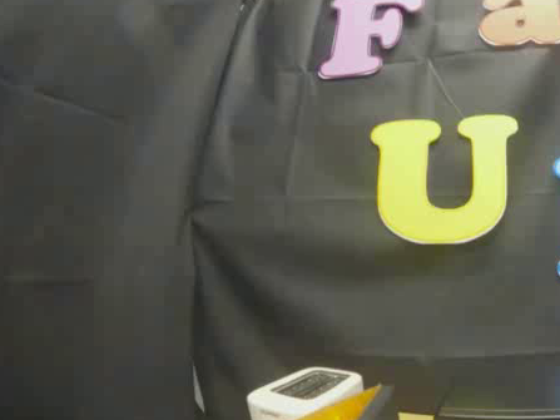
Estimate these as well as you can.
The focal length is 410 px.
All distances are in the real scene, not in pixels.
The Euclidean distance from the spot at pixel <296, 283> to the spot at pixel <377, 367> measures 11.9 inches.
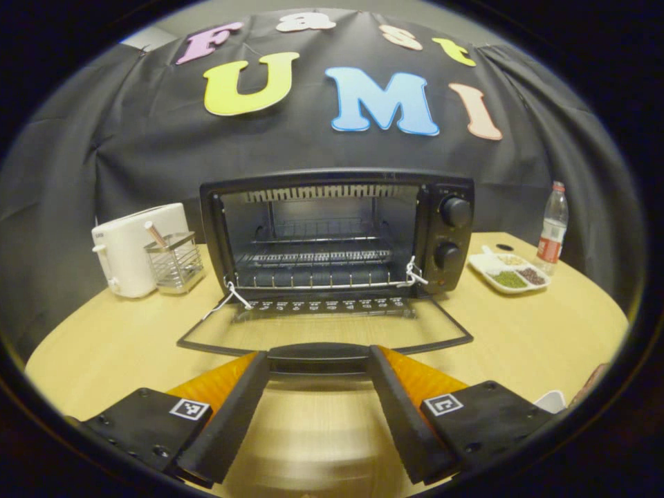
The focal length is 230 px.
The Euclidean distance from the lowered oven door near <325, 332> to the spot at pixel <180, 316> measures 9.1 inches.
